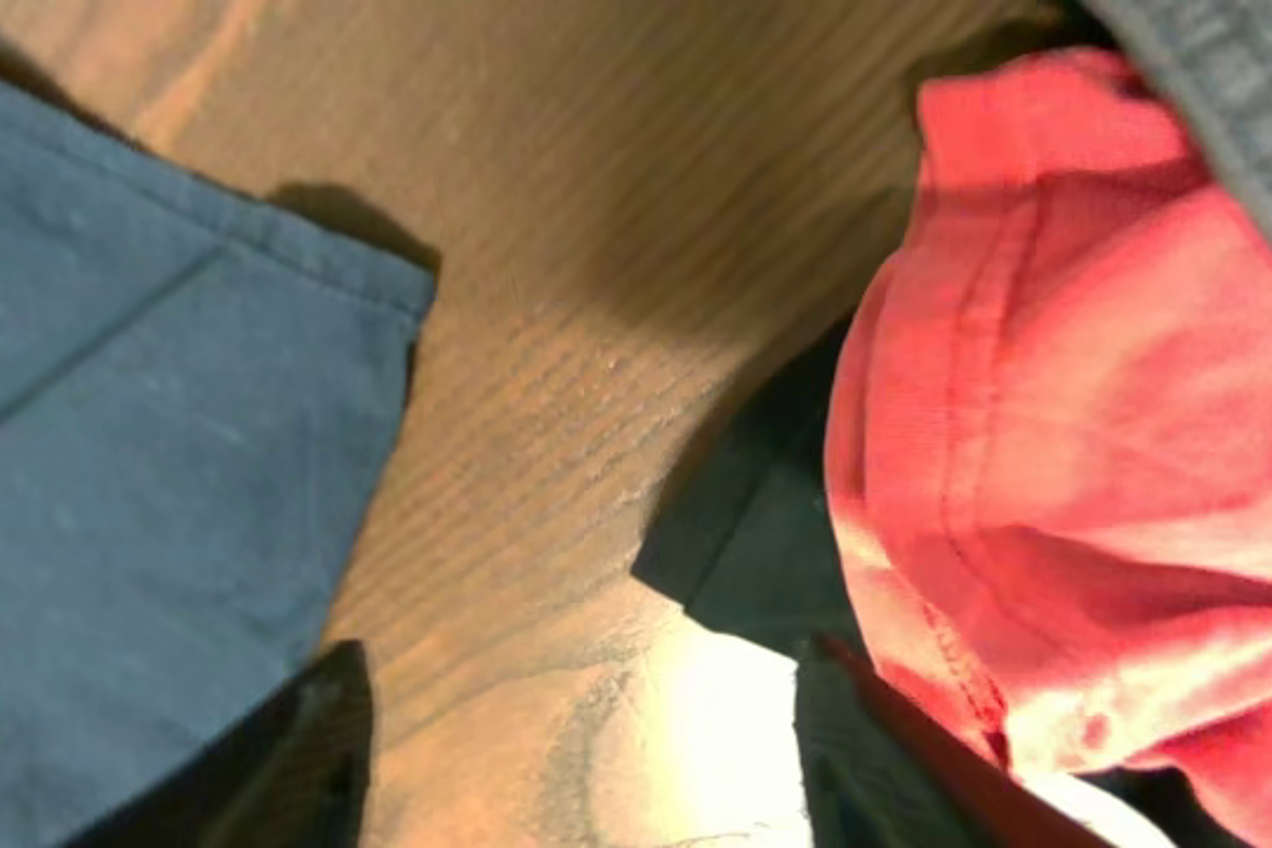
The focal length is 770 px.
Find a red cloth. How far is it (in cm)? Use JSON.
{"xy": [1084, 436], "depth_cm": 11.5}
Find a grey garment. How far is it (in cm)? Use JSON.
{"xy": [121, 345], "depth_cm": 22.5}
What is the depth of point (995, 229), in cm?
12.6
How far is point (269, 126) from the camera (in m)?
0.20
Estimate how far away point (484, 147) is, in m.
0.18
